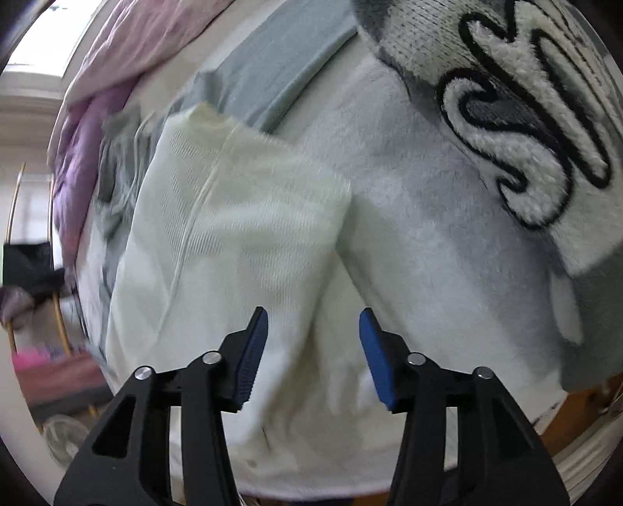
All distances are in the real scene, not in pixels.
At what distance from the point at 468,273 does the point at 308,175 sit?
12.6 centimetres

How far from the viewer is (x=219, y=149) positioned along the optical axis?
0.156 meters

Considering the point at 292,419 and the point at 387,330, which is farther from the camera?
the point at 292,419

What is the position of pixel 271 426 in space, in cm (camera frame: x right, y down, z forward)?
(-4.2, 19.1, 21.2)

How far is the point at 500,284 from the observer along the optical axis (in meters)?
0.122

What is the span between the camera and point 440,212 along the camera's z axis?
0.456 feet

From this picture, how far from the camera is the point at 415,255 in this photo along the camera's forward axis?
14.8 centimetres

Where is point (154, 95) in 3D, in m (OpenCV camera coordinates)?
(-0.296, -0.301, 0.307)

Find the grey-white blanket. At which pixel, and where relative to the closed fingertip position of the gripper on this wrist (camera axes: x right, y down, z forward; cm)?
[428, 241], offset (7.7, -4.4, 1.5)

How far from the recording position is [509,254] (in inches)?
4.65

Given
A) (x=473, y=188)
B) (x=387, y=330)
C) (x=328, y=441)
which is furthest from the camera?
(x=328, y=441)

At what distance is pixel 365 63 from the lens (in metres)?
0.149

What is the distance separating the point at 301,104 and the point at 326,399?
0.255m

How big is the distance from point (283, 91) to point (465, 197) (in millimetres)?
172

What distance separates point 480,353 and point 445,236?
9.0 cm

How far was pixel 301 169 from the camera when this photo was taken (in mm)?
156

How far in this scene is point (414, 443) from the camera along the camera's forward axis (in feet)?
0.129

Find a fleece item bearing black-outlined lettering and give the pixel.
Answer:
(526, 129)

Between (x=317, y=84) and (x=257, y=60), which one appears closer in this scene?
(x=317, y=84)
